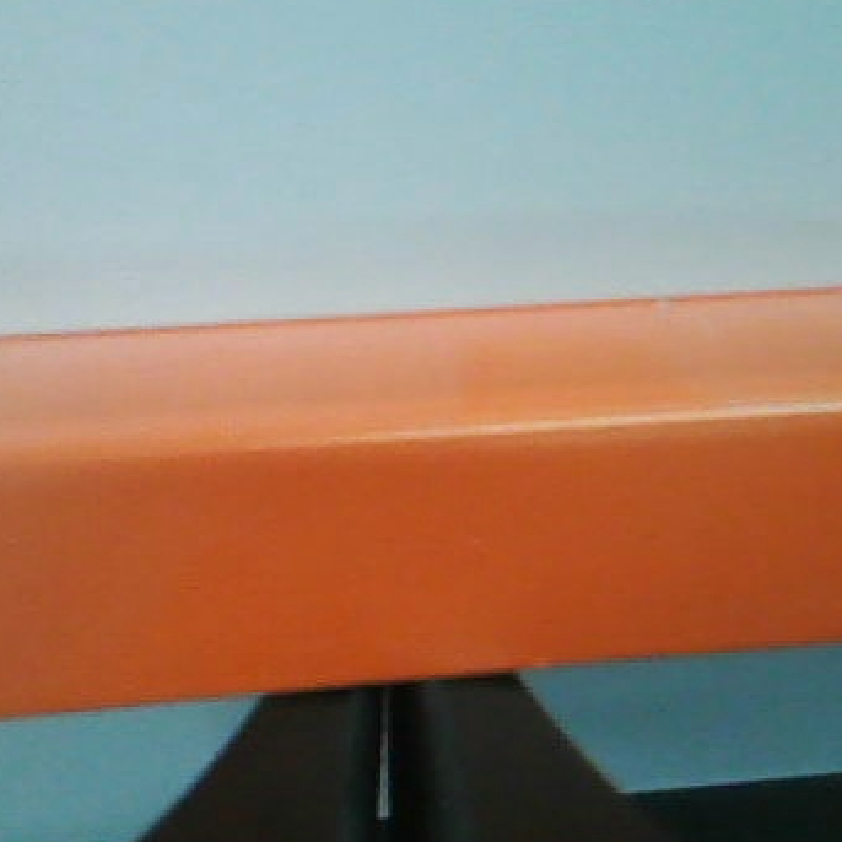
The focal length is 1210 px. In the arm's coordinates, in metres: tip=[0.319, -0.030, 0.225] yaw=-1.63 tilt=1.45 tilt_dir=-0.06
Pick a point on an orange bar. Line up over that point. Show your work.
Orange bar: pixel (416, 521)
Spot straight below the gripper: (389, 645)
Gap right in the image ≈ 0.001 m
Gap up in the image ≈ -0.021 m, after correcting for the viewing angle (in raw pixels, the point is above the landing spot)
Image right, in the arm's axes = (cos(yaw), sin(yaw)) = (cos(-1.63), sin(-1.63)) = (-0.059, -0.998)
Image up, in the arm's axes = (-sin(yaw), cos(yaw)) = (0.998, -0.059)
Move = gap right * image right + gap up * image up = 0.001 * (-0.059, -0.998) + (-0.021) * (0.998, -0.059) = (-0.021, 0.000) m
New position = tip + move = (0.319, -0.030) + (-0.021, 0.000) = (0.298, -0.030) m
Distance to move = sqrt((-0.021)^2 + 0.000^2) = 0.021 m
Lined up already (within 0.02 m)? 0.021 >= 0.02, so no
